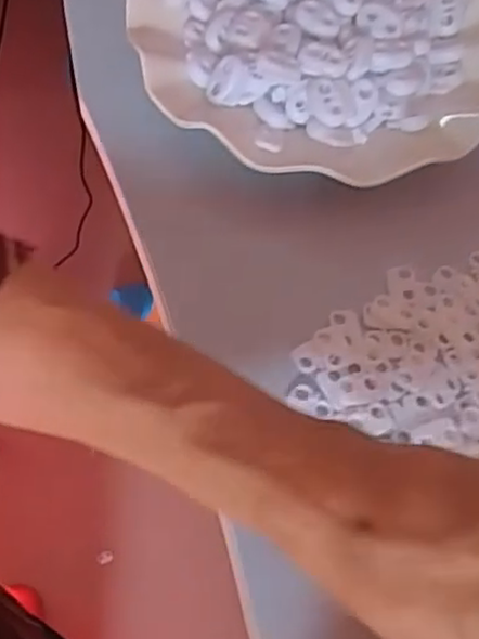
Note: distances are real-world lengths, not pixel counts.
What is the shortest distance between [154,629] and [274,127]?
0.752 meters

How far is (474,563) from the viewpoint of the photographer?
0.183m

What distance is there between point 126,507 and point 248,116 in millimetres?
706

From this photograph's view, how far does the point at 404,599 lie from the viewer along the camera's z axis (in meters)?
0.188

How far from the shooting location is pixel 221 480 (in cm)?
21.6

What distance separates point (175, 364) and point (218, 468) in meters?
0.037

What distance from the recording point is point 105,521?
95.0 centimetres

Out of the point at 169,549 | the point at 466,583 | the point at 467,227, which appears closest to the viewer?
the point at 466,583

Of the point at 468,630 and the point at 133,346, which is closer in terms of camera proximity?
the point at 468,630

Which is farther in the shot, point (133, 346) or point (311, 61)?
point (311, 61)

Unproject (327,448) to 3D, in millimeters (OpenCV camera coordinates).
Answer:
(25, 38, 219)

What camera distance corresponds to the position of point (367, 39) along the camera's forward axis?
34.8 centimetres

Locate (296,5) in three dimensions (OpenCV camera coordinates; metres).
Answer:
(0.024, -0.141, 0.356)

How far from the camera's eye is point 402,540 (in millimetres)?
189

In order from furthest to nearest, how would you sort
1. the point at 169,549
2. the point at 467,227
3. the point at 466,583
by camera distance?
the point at 169,549 > the point at 467,227 > the point at 466,583

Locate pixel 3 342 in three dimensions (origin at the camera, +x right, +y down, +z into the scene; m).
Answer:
(-0.079, 0.008, 0.246)

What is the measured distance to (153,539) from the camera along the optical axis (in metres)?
0.940

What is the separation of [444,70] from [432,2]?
38mm

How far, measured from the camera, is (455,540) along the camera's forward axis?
0.185 m

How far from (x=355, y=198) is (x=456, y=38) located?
104 millimetres

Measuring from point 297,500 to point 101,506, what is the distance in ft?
2.620

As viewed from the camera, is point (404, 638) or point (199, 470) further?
point (199, 470)

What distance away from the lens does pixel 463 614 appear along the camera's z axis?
0.604 feet
